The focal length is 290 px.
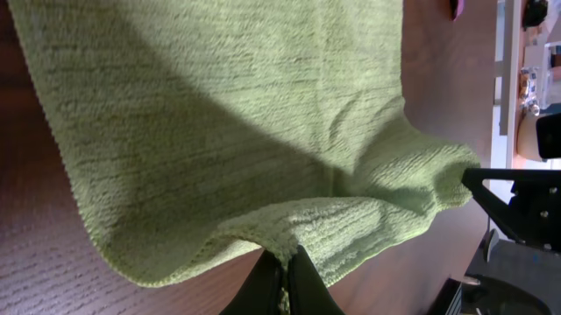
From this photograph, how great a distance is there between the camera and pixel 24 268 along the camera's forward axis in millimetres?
101

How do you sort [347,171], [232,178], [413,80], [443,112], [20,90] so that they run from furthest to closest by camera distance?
1. [443,112]
2. [413,80]
3. [347,171]
4. [232,178]
5. [20,90]

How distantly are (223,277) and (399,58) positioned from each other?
0.272 m

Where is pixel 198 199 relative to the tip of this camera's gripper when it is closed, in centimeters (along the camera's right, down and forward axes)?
(-4.1, -1.3, 4.6)

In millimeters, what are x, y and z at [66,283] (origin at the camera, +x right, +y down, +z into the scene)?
(-85, 49, 110)

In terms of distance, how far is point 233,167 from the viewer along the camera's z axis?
0.157 meters

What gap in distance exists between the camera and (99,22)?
0.107m

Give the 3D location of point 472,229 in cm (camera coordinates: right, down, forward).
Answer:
(43.6, 16.5, 64.7)

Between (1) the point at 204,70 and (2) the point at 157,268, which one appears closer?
(2) the point at 157,268

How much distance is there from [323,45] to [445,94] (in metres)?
0.314

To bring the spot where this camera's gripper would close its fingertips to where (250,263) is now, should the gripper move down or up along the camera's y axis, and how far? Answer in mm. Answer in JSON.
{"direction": "down", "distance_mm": 32}

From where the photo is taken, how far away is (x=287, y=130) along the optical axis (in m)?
0.187

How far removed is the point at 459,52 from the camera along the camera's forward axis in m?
0.464

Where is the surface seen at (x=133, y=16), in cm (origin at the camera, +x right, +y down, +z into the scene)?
(-6.1, -5.8, 11.5)

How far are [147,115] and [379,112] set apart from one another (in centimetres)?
21.1

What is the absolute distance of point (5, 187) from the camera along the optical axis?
96mm

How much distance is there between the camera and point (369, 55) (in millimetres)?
255

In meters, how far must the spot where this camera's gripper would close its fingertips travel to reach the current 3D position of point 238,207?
0.068

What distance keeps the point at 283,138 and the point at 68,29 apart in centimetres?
11.8

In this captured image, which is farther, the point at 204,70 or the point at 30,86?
the point at 204,70

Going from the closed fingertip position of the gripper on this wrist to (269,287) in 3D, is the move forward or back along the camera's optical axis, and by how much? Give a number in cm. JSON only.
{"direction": "back", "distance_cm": 3.0}

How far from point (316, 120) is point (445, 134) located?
13.05 inches

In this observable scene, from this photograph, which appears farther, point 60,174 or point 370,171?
point 370,171

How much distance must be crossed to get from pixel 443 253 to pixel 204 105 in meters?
0.508

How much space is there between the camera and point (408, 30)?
1.042 ft

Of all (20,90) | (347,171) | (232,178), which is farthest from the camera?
(347,171)

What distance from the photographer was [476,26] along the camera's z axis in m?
0.530
